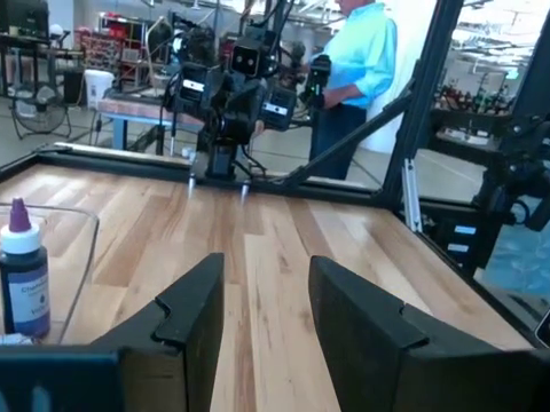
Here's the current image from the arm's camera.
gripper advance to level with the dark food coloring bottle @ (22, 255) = 16 centimeters
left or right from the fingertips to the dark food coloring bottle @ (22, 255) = left
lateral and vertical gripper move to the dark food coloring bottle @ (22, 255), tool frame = left by 18 centimeters / down by 7 centimeters
